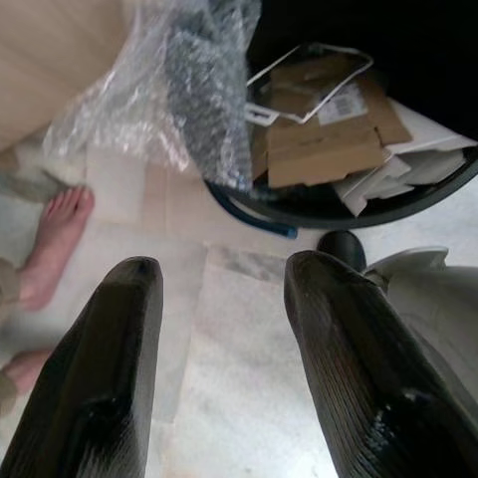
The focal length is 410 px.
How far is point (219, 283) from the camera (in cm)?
65.4
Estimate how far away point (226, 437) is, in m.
0.649
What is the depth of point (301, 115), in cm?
46.5
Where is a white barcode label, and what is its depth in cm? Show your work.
Position in the image: (347, 105)
Edges: (318, 114), (361, 97)
Size in the image = √((361 − 318)² + (114 − 97)²) = 46 px
True size ≈ 5.1 cm
Depth = focal length × true size / size in the image = 410 × 5.1 / 46 = 45.5 cm
